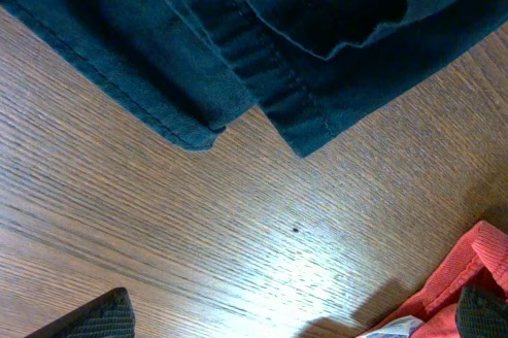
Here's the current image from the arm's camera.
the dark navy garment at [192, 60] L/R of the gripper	left
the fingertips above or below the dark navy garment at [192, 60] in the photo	below
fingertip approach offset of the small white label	7.1 centimeters
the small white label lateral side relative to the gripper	right
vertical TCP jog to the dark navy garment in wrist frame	6.3 centimeters up
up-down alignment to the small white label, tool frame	9.9 centimeters down
